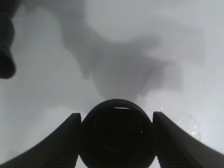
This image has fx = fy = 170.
Input: From this vantage point, how far off is pixel (75, 40)? (Unit: meters)
Output: 0.185 metres
Input: Tell me the distance from the viewpoint to pixel (127, 89). (Unit: meters)
Output: 0.183 metres
Input: Estimate depth: pixel (201, 34). (Unit: meters)
Output: 0.167 metres
Input: Report the depth value at pixel (160, 29). (Unit: meters)
Output: 0.169 metres
